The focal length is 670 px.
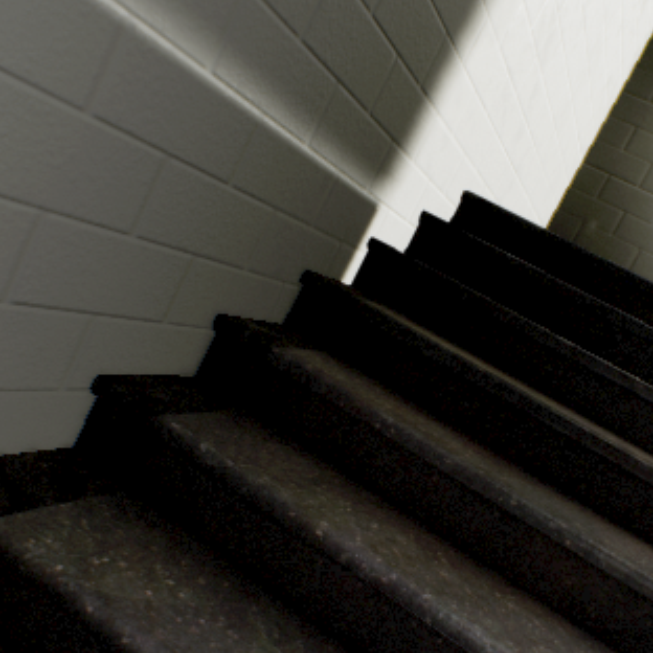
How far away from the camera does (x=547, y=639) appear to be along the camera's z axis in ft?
3.86

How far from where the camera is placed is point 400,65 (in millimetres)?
1843

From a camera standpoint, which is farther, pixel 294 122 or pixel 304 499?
pixel 294 122

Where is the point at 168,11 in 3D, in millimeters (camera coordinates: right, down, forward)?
(-242, -502, 1175)

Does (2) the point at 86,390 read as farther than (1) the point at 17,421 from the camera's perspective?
Yes

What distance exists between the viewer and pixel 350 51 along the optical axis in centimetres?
163

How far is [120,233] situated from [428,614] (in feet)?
2.91

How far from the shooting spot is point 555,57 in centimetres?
284

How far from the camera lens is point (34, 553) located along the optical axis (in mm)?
1103

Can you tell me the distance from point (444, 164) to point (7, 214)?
1.64 metres

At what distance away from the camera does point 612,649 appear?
1263 millimetres

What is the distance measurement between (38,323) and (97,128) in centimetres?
35

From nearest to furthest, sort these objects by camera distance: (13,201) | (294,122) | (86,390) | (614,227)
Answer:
(13,201), (86,390), (294,122), (614,227)

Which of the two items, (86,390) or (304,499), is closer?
(304,499)

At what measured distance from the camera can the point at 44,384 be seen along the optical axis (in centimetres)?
135

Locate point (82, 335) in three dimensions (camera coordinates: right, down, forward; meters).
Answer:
(-0.45, 0.03, 1.37)

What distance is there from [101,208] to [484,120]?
67.0 inches

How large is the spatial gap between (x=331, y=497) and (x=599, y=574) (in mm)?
585

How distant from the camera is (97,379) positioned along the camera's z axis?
1.45 metres

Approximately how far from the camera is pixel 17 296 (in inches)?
47.4

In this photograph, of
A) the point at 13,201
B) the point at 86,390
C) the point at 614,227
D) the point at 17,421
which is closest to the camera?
the point at 13,201

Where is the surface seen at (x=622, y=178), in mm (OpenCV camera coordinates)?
(1908, -934, 4129)

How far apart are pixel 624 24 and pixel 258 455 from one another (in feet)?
10.8
